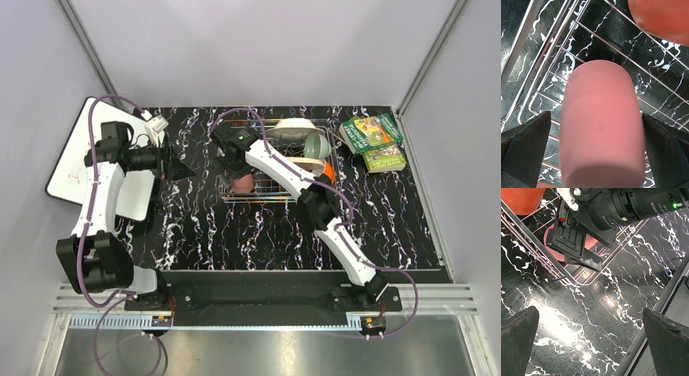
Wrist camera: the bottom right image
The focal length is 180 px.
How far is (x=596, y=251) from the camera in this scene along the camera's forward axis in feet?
1.460

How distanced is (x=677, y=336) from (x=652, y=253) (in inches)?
19.40

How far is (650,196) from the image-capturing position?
175 mm

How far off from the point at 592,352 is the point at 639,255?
30.0 cm

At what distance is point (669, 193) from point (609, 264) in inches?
11.64

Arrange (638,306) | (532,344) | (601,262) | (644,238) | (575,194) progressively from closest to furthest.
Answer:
(532,344) < (575,194) < (601,262) < (638,306) < (644,238)

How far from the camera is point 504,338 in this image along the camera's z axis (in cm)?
8.9

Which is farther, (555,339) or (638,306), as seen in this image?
(638,306)

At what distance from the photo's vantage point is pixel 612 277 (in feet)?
1.494

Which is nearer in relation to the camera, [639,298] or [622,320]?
[622,320]

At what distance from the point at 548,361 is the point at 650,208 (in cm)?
31.0

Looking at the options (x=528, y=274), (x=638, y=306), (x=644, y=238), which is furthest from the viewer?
(x=644, y=238)

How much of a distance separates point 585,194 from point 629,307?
1.044 feet

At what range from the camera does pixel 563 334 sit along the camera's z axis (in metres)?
0.362

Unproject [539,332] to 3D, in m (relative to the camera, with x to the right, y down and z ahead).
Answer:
(-0.106, 0.099, 0.340)

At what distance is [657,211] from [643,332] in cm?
36.4

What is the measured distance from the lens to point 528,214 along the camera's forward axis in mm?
347

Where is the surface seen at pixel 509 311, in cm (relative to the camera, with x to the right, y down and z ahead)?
(-15.6, 5.4, 32.0)

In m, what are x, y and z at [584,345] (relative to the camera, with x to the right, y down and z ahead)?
(-0.022, 0.136, 0.380)

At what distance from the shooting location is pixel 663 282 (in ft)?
1.806

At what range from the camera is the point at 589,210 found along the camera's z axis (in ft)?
0.717

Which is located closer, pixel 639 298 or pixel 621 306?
pixel 621 306

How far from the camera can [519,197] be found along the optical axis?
0.970 feet
